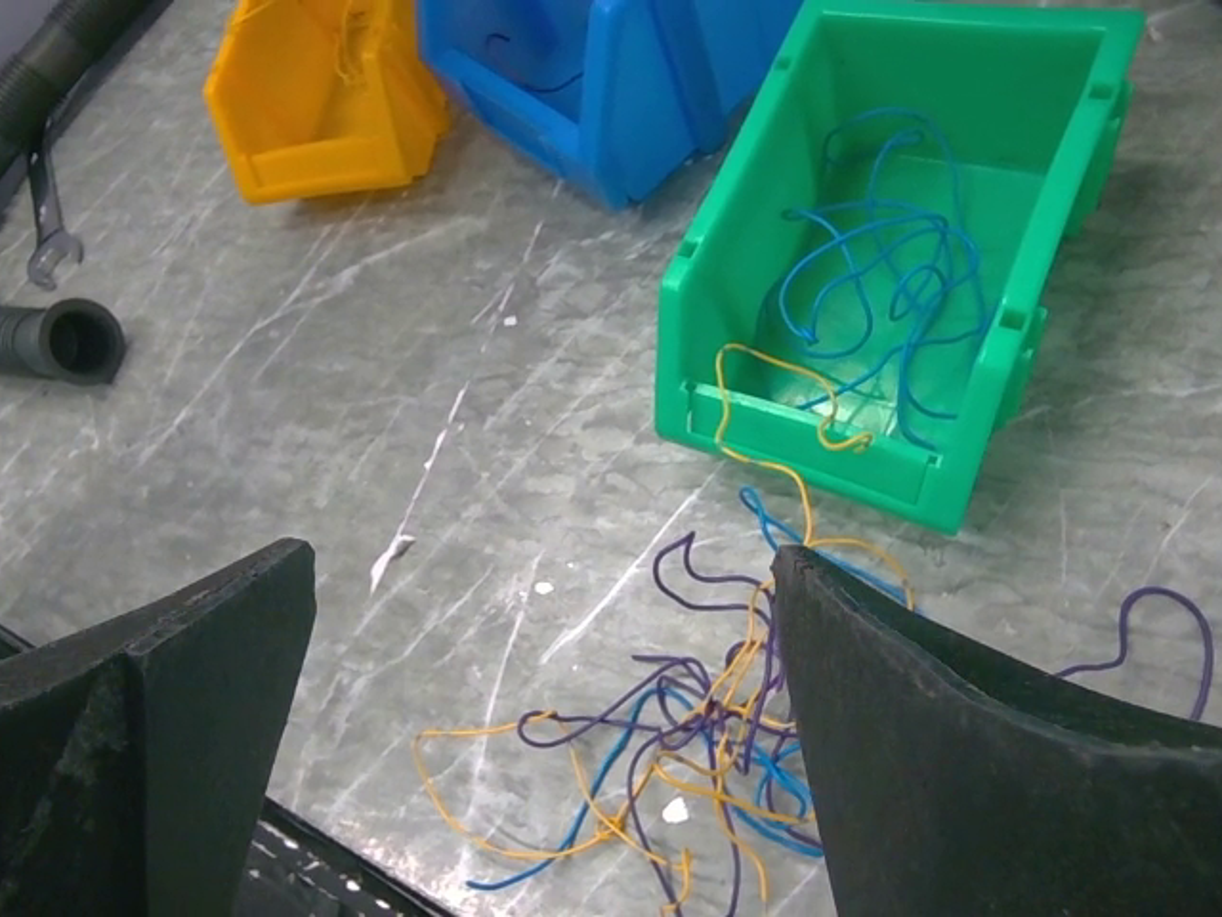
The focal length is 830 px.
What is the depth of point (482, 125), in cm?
49.1
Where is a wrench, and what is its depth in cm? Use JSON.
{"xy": [50, 214], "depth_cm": 63.0}
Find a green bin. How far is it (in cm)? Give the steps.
Location: (961, 482)
Edges: (724, 159), (1046, 279)
Apparent size = √((1046 − 724)² + (279 − 159)²) = 344 px
Physical size ≈ 12.1 cm
Distance from the camera = focal length × physical size / apparent size = 830 × 12.1 / 344 = 29.2 cm
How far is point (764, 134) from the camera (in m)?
0.315
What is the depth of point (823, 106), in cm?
35.1
